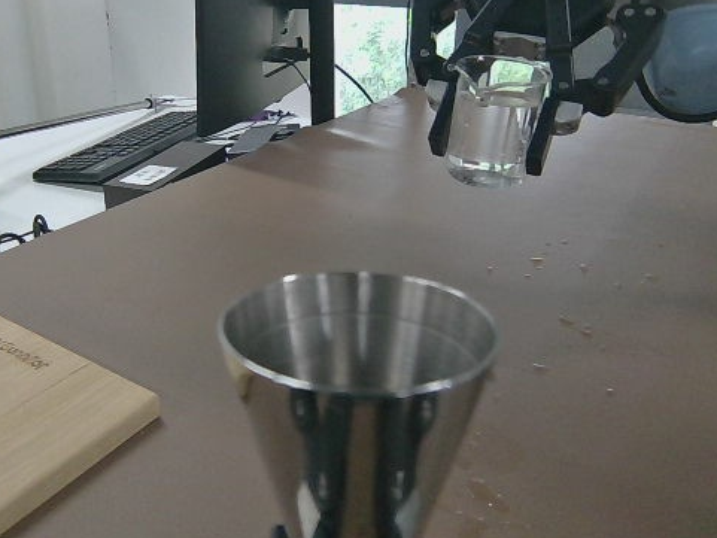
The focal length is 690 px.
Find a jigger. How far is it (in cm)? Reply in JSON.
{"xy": [359, 367], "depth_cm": 21.7}
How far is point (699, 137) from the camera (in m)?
1.048
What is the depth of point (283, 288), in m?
0.221
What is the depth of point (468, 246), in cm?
68.6
